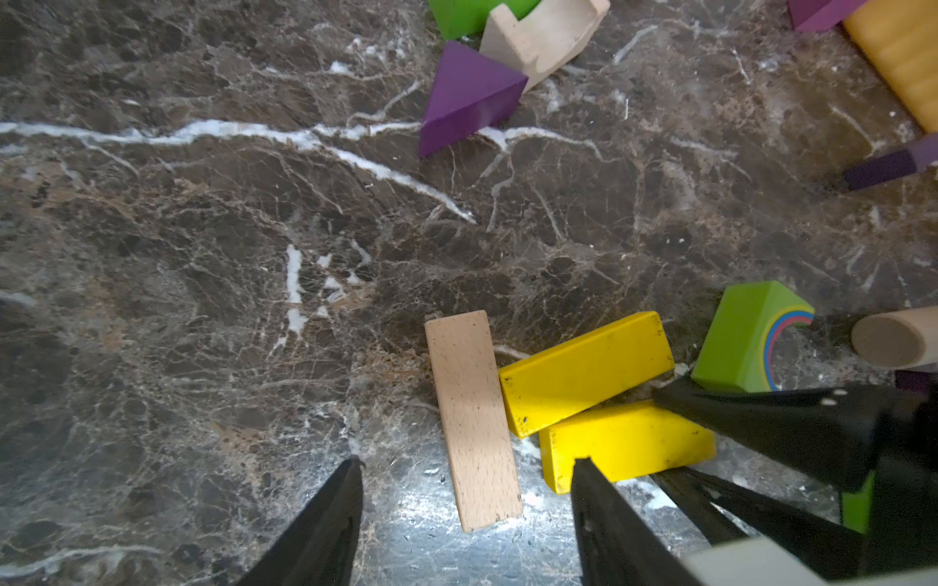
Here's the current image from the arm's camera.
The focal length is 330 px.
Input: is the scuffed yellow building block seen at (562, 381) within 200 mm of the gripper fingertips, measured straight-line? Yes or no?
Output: Yes.
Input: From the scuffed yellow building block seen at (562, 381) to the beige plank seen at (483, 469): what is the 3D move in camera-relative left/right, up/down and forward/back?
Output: Left 38 mm, down 34 mm, back 10 mm.
